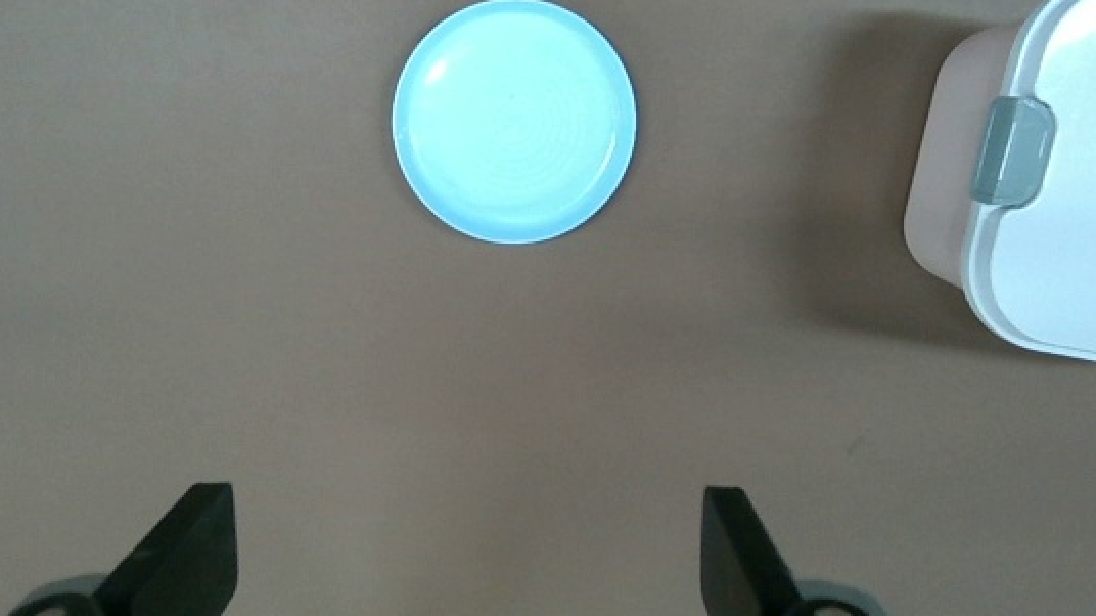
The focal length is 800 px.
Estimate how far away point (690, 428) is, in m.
0.663
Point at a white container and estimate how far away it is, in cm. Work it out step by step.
Position in the image: (1035, 207)
Opposite edges: (1034, 15), (1034, 348)
Span in pixels = 348 - 15 = 333 px
Physical span ~ 20.7 cm
Depth = focal length * physical span / span in pixels = 800 * 20.7 / 333 = 49.7 cm
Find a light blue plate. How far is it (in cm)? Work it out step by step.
Position in the image: (514, 105)
Opposite edges: (393, 120), (634, 120)
Span in pixels = 634 - 393 = 241 px
Physical span ~ 18.5 cm
Depth = focal length * physical span / span in pixels = 800 * 18.5 / 241 = 61.4 cm
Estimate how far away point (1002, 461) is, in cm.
67.2
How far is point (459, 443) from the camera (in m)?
0.662
